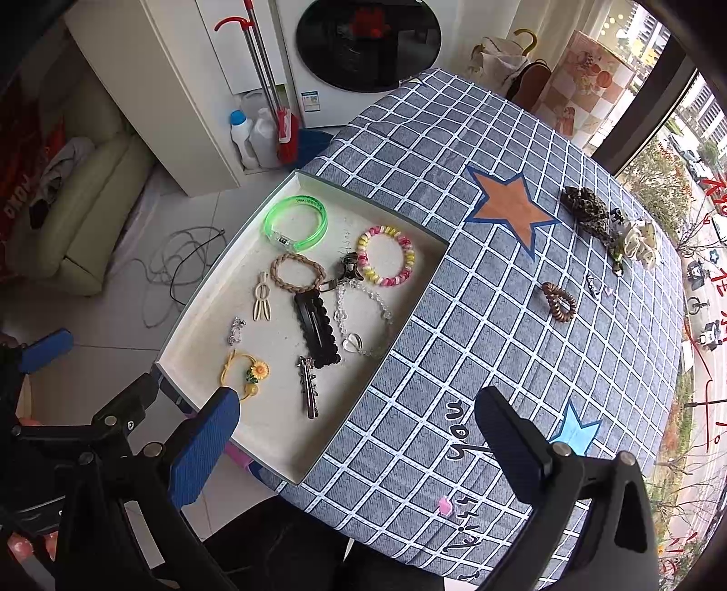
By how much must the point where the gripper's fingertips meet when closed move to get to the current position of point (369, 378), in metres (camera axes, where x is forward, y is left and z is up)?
(0.147, -0.012, -0.032)

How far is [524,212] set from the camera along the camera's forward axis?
0.33m

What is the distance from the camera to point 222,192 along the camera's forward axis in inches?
40.35

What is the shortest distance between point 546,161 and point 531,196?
4.78 inches

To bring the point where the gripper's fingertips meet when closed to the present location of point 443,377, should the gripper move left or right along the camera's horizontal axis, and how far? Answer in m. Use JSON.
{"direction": "right", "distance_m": 0.091}

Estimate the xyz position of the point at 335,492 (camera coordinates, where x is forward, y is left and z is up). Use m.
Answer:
(0.248, 0.022, -0.191)

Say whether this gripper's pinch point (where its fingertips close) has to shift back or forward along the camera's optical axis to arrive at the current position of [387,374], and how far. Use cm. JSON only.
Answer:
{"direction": "forward", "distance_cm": 15.2}

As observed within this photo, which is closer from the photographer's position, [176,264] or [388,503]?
[388,503]

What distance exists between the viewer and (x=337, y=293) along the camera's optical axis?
0.981 feet

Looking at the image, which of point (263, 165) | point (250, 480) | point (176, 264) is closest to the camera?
point (250, 480)

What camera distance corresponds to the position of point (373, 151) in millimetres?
358

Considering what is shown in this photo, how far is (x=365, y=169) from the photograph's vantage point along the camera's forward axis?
0.35 meters

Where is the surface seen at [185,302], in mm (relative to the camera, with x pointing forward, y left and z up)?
(904, 635, 29)

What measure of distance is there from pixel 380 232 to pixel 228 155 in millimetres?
929

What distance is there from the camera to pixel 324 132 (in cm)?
102.0

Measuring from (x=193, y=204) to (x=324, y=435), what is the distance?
1.18 meters

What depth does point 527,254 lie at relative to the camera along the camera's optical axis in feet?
1.02

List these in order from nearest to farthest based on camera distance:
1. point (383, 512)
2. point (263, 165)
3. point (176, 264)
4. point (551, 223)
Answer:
point (383, 512)
point (551, 223)
point (176, 264)
point (263, 165)

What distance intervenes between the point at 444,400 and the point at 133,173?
1.39 meters

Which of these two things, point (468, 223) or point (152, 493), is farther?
point (468, 223)

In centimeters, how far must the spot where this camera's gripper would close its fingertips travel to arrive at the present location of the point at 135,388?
12.3

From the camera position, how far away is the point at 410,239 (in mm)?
310

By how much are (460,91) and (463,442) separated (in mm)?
608

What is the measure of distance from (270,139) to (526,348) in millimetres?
1051

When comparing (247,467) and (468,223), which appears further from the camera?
(468,223)

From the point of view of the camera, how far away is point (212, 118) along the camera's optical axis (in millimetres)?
705

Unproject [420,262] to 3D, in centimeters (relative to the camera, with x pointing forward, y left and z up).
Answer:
(30.6, -7.2, 5.4)
